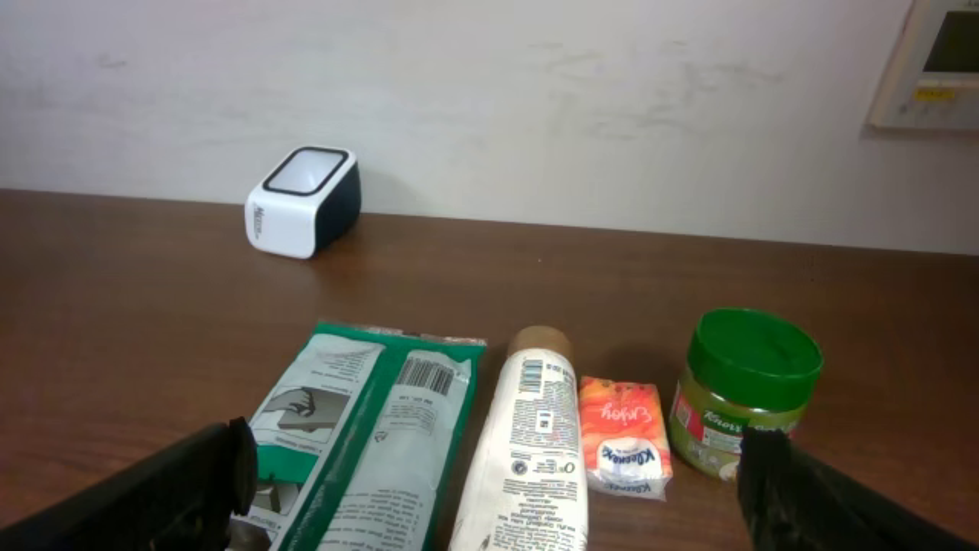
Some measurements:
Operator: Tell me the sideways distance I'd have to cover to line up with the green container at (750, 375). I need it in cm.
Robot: Right 13.7 cm.
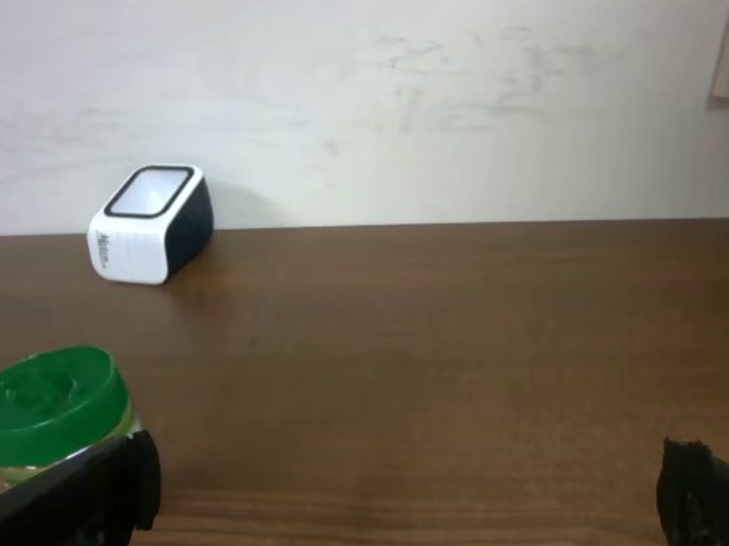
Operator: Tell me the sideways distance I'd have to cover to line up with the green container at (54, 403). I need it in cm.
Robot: Left 16.5 cm.
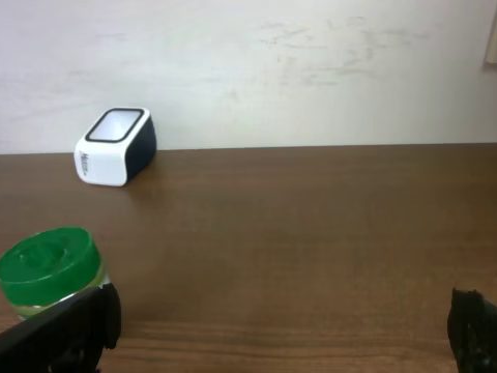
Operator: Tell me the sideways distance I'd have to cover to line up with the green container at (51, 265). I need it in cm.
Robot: Left 16.4 cm.
